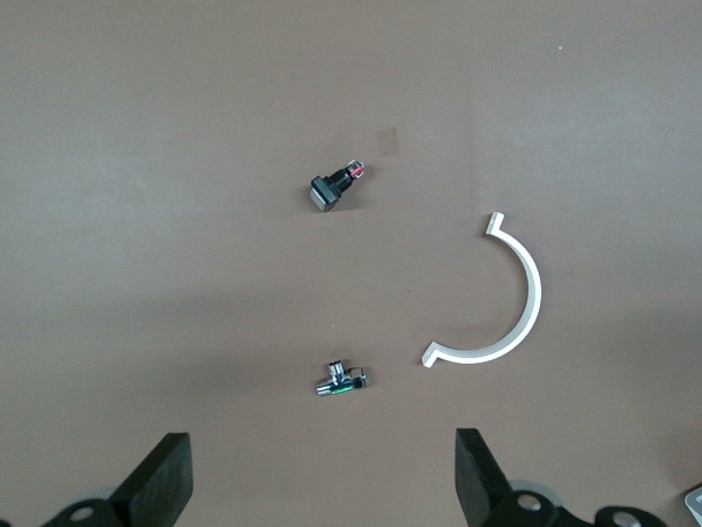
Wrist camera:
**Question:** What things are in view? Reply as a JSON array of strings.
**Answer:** ["black part with a clear and red tip", "white curved piece", "small metal fitting with a green band", "two dark gripper fingers", "partly visible pale object at the right edge"]

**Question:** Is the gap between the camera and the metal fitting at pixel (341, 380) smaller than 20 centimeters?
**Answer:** no

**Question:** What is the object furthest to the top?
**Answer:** Black fitting with a red-marked tip

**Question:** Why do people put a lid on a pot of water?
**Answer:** A lid traps heat, so the water boils faster.

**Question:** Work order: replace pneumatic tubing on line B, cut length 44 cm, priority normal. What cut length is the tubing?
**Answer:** The tubing's cut length is 44 cm.

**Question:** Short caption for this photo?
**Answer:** Small parts below a robot gripper

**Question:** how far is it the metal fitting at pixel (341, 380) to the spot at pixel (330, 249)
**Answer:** 15.7 centimeters

